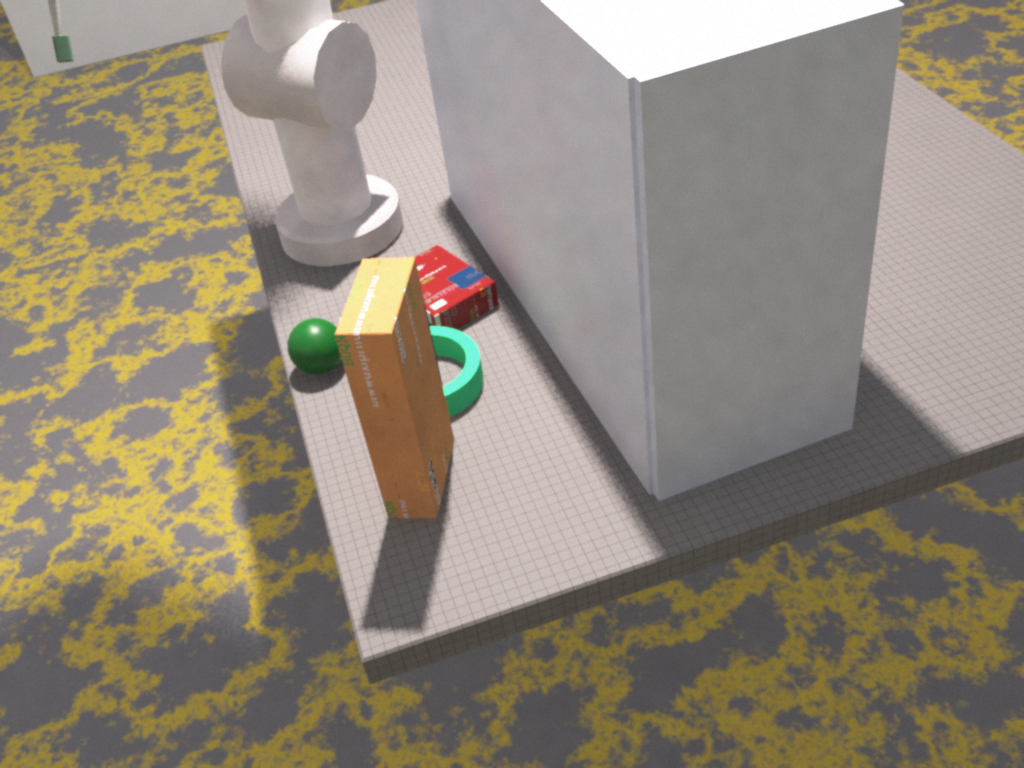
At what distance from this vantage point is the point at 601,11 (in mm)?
661

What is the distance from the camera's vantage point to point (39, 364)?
219.3cm

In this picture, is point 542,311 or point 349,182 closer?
point 542,311

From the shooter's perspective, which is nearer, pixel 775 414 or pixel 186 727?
pixel 775 414

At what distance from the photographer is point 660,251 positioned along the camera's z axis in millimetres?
663

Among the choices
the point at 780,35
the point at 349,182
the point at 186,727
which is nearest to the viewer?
the point at 780,35

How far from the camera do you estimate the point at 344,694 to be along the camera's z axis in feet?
5.011

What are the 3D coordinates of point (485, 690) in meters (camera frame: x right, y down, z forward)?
(-0.037, 0.424, 1.505)

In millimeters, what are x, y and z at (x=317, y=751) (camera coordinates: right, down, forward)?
(-262, 495, 1465)

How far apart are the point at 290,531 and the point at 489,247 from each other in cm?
87.2

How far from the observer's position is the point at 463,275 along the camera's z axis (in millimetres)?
1003

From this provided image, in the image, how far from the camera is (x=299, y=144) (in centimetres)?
102.6

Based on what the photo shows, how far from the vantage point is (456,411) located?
90.3 cm

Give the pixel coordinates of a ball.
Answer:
[314, 346]

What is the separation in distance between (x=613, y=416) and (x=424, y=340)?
0.160m

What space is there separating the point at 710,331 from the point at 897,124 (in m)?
0.579

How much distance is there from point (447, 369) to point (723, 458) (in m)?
0.266

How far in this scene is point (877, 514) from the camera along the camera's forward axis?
165.3cm
